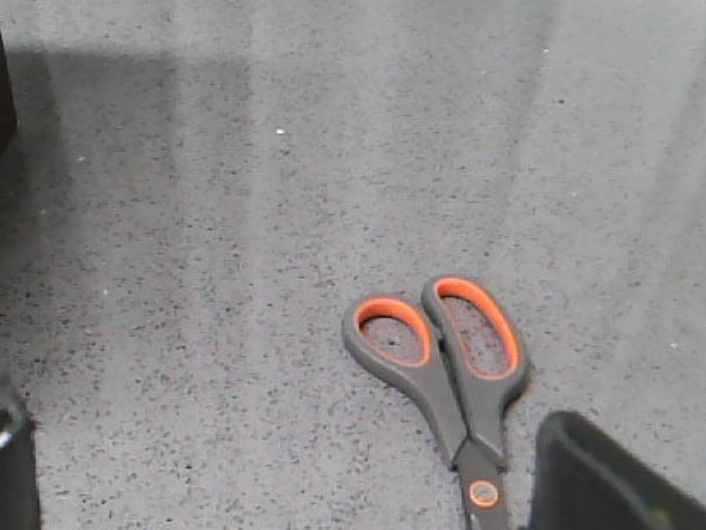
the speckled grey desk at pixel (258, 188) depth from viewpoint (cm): 46
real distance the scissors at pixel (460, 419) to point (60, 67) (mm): 364
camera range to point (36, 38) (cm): 57
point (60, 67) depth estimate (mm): 539
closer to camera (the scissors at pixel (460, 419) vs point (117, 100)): scissors at pixel (460, 419)
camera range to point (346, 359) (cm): 37
